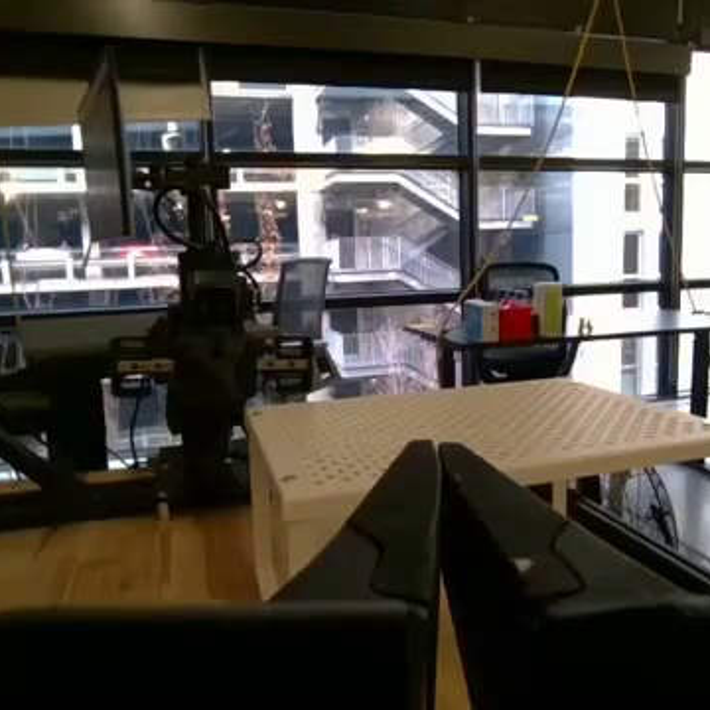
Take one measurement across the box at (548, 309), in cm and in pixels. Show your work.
True size ≈ 21.2 cm
Edges: (548, 283), (548, 336)
Apparent size = 336 − 283 = 53 px
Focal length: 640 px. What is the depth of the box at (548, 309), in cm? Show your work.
Depth = focal length × true size / apparent size = 640 × 21.2 / 53 = 256.0 cm
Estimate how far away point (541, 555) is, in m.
0.066
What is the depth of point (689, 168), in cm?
430.4
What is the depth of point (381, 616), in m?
0.035
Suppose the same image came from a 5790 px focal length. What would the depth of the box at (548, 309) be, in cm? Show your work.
Depth = focal length × true size / apparent size = 5790 × 21.2 / 53 = 2316.0 cm
